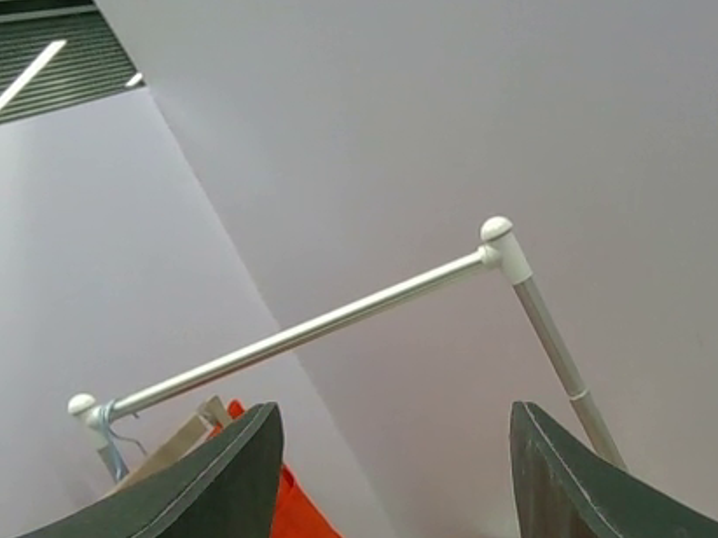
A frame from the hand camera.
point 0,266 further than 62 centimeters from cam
Yep.
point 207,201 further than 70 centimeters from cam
Yep.
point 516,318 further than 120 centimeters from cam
Nope.
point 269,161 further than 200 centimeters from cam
Nope.
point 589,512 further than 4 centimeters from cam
Yep.
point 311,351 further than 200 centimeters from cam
Nope.
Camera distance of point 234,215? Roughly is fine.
114 centimeters.
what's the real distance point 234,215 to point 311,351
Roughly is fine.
26 centimeters.
